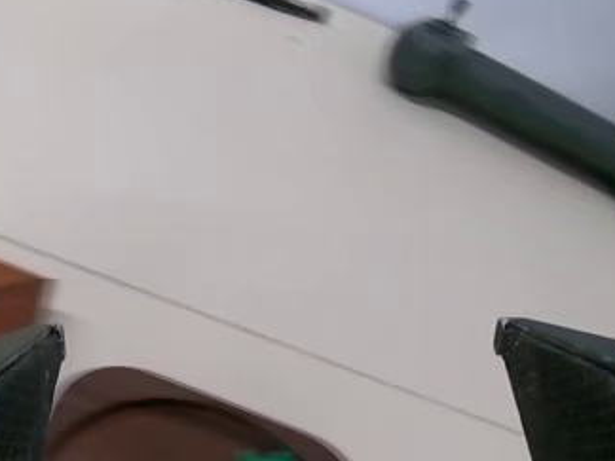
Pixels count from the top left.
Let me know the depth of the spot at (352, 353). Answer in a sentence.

Seen from the camera, the spot at (352, 353) lies at a depth of 275 mm.

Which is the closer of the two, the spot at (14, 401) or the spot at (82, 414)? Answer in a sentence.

The nearer to the camera, of the spot at (14, 401) and the spot at (82, 414), is the spot at (14, 401).

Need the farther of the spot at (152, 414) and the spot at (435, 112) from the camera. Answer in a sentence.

Ranking the spot at (152, 414) and the spot at (435, 112) by depth, the farther comes out as the spot at (435, 112).

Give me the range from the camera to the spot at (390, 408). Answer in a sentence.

The photo places the spot at (390, 408) at a depth of 259 mm.

